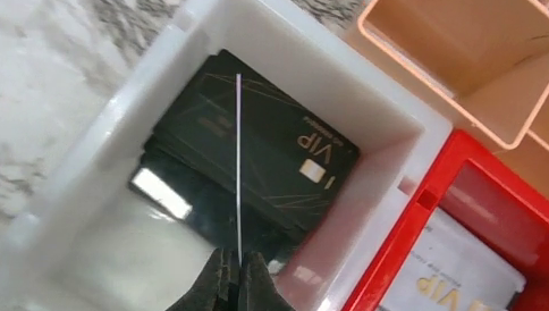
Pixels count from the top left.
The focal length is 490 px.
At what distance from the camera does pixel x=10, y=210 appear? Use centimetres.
24 cm

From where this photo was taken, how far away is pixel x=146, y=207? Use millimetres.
255 mm

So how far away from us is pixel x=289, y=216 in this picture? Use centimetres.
25 cm

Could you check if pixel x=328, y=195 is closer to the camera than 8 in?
No

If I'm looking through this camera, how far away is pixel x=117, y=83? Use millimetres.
264 mm

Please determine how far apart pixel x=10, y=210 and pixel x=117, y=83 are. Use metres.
0.09 m

